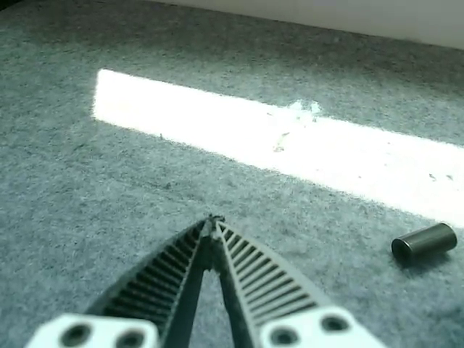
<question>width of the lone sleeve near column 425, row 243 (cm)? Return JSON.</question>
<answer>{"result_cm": 1.6}</answer>
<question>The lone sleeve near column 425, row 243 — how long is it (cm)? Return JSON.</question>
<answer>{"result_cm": 3.9}</answer>
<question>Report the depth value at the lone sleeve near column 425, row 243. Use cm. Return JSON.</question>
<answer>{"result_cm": 19.9}</answer>
